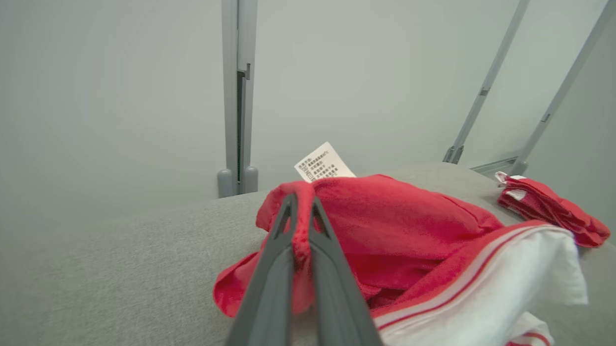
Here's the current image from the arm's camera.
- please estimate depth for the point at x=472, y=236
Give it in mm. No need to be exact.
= 174
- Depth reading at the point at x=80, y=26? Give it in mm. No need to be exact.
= 388
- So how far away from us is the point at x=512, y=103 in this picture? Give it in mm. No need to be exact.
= 1142
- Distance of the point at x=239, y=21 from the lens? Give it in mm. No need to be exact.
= 509
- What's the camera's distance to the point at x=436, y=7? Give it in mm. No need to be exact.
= 710
